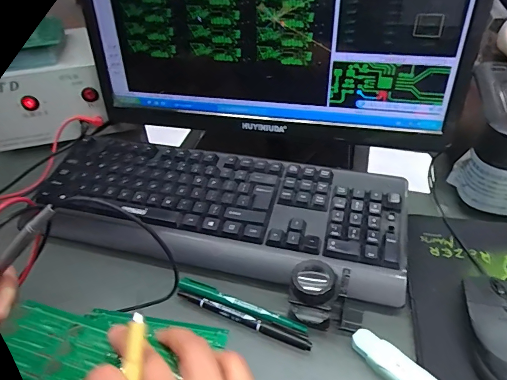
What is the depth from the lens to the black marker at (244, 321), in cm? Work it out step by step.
Edge pixels: (178, 292), (312, 347)
True size across the line of sight ≈ 13.8 cm
Apparent size = sqrt((312 - 178)^2 + (347 - 292)^2) = 145 px
Focal length ≈ 400 px
Depth = focal length * true size / apparent size = 400 * 13.8 / 145 = 38.1 cm
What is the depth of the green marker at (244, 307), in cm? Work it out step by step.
Edge pixels: (178, 282), (307, 329)
True size across the line of sight ≈ 13.4 cm
Apparent size = sqrt((307 - 178)^2 + (329 - 282)^2) = 137 px
Depth = focal length * true size / apparent size = 400 * 13.4 / 137 = 39.1 cm
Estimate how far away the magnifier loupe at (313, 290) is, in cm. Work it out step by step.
Edge pixels: (313, 259), (313, 327)
True size across the line of sight ≈ 6.3 cm
Apparent size = 327 - 259 = 68 px
Depth = focal length * true size / apparent size = 400 * 6.3 / 68 = 37.1 cm
